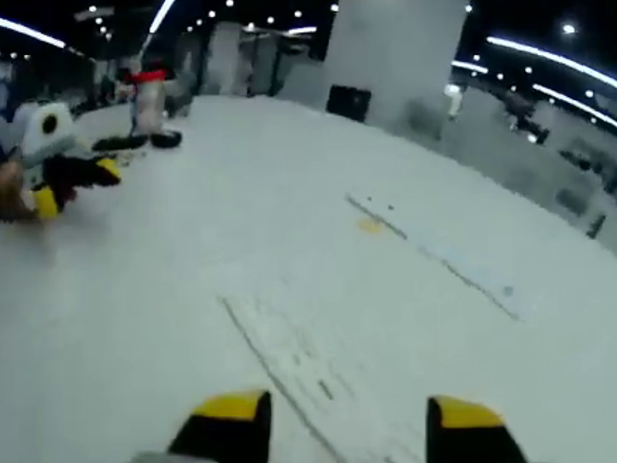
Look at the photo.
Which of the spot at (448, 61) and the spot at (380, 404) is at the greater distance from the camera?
The spot at (448, 61) is the farther one.

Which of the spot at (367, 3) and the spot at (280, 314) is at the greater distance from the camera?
The spot at (367, 3) is the farther one.

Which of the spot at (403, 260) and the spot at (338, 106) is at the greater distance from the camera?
The spot at (338, 106) is the farther one.

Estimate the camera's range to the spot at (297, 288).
About 25.2 cm.

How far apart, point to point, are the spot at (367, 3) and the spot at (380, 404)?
Best guess: 350.7 cm.

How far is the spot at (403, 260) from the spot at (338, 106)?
Around 263.0 cm, point to point.

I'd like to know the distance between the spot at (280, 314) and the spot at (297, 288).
Roughly 3.5 cm.

